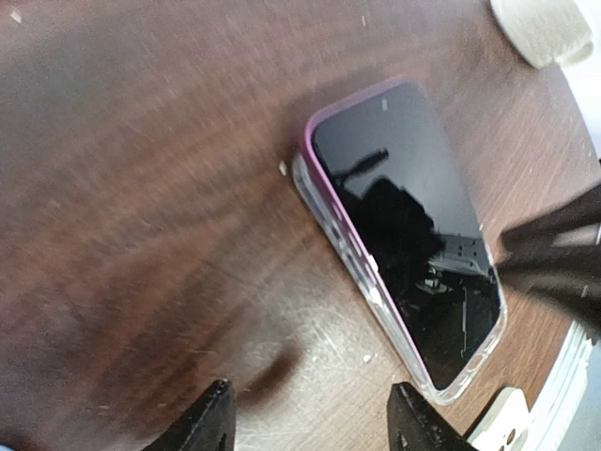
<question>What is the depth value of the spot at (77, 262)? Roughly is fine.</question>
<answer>91 mm</answer>
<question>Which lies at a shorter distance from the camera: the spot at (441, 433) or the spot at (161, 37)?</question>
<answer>the spot at (441, 433)</answer>
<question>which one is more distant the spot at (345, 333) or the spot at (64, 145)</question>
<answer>the spot at (345, 333)</answer>
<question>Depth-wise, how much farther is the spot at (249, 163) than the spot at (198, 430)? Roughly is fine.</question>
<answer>57 mm</answer>
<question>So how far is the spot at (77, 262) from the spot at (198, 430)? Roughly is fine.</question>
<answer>72 mm</answer>
